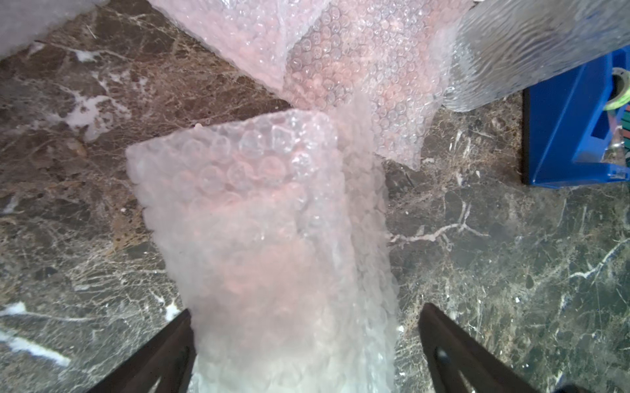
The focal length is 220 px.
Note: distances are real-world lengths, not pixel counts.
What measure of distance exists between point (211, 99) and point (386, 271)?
7.88 inches

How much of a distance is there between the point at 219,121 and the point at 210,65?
0.125 feet

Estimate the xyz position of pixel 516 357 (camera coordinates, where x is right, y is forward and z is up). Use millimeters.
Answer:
(250, 266, -189)

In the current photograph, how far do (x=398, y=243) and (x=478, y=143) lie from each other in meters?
0.150

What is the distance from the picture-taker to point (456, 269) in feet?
0.776

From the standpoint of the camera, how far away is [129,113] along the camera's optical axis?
0.144m

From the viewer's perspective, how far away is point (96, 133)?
0.455ft

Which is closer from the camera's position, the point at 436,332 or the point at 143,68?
the point at 436,332

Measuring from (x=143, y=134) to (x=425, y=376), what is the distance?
1.037 feet

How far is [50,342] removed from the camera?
13.0 centimetres

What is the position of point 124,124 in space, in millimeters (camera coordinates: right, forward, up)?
(-120, 143, 40)

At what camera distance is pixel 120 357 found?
140 millimetres

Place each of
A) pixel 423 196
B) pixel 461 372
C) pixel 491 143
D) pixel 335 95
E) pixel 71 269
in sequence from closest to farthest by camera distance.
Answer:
pixel 461 372 < pixel 71 269 < pixel 335 95 < pixel 423 196 < pixel 491 143

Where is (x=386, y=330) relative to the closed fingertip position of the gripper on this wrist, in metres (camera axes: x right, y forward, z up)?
(0.072, 0.110, -0.072)

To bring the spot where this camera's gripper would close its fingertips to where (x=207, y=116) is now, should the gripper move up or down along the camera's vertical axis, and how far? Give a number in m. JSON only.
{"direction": "up", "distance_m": 0.101}

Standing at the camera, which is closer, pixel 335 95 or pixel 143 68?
pixel 143 68

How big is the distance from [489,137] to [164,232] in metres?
0.333

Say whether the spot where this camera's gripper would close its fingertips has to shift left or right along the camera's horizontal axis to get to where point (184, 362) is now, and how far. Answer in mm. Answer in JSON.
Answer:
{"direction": "left", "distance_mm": 48}

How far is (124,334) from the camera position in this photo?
0.141 m

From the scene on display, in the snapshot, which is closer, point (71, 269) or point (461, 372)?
point (461, 372)

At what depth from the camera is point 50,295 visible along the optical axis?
13.0 centimetres

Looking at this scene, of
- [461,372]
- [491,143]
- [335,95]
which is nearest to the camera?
[461,372]

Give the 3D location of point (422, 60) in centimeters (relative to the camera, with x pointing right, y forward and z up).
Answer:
(11.2, 21.9, 12.2)

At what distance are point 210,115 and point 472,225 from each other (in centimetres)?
28.1

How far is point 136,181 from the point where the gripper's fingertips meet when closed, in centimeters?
13.5

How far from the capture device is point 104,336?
0.138m

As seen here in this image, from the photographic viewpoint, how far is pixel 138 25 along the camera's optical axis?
0.147m
